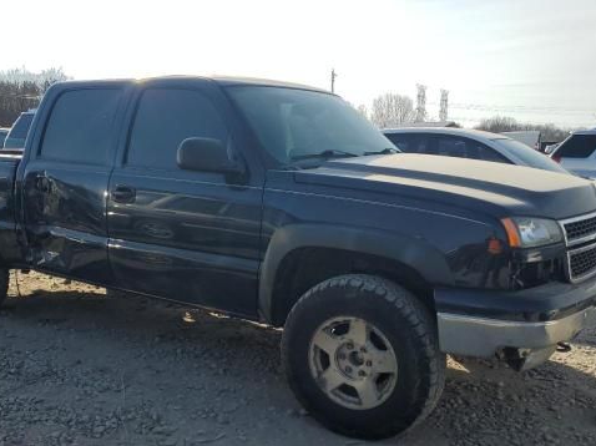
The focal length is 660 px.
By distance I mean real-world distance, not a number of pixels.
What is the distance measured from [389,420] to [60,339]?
2.88 meters

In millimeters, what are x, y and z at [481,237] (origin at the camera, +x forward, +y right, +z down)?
(3184, 874, 69)

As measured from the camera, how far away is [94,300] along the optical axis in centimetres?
628

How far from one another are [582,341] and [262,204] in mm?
3148

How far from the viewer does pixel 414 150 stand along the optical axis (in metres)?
8.20

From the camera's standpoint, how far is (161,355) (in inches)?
185

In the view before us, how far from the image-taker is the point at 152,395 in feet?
13.2

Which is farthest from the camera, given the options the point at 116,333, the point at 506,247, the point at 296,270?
the point at 116,333

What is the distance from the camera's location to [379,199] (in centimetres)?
345

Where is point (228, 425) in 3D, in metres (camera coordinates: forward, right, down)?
(3.67, -0.39, 1.15)

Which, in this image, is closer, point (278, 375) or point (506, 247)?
point (506, 247)

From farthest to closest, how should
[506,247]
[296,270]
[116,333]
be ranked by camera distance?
[116,333] → [296,270] → [506,247]

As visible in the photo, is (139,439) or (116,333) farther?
(116,333)

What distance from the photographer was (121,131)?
4.59 m

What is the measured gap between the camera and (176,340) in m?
5.05

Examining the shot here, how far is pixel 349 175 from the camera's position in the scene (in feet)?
12.2

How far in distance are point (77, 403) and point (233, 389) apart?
3.15 feet

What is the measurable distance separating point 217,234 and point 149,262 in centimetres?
61

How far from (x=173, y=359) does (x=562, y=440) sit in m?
2.55

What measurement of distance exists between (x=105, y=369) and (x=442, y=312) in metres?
2.41

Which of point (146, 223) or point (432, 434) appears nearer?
point (432, 434)

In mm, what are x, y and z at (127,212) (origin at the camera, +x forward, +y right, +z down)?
(4377, -1143, -72)

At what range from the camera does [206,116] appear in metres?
4.23
